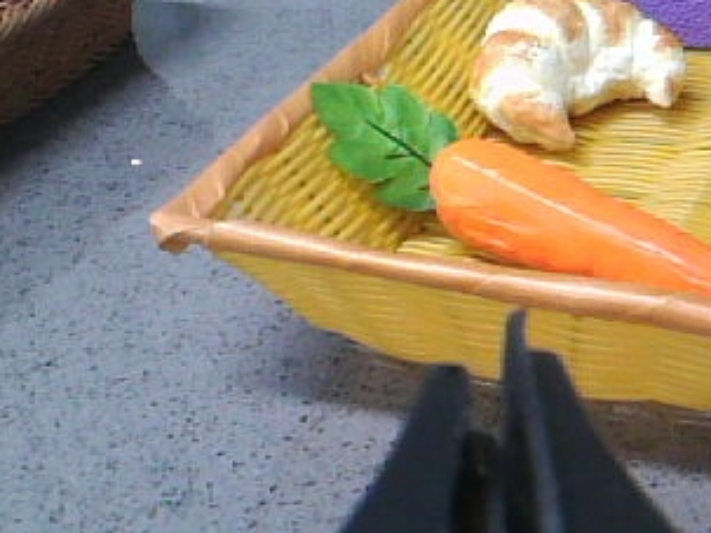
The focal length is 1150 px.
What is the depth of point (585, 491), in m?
0.086
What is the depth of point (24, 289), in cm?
45.7
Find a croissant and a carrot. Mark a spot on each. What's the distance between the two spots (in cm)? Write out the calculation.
Croissant: at (561, 55), depth ≈ 51.2 cm
Carrot: at (510, 205), depth ≈ 41.0 cm
Offset across the image ≈ 6.6 cm
Depth offset = 51.2 − 41.0 = 10.2 cm
Total distance = √(offset across the image² + depth offset²) = √(6.6² + 10.2²) = 12.1 cm
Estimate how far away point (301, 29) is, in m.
0.676
